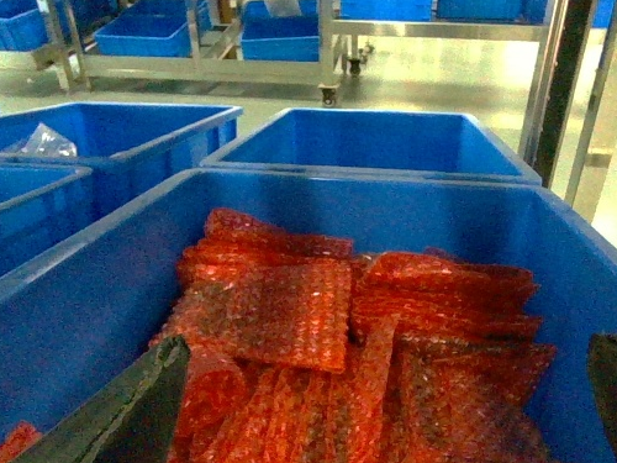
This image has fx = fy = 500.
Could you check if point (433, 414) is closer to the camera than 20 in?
Yes.
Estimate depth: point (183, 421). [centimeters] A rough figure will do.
Approximately 27 cm.
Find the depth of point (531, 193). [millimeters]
Approximately 446 mm.
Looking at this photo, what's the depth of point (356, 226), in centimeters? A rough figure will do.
Approximately 48 cm.
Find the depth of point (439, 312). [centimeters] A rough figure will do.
Approximately 37 cm.
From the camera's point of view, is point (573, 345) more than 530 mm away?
No.
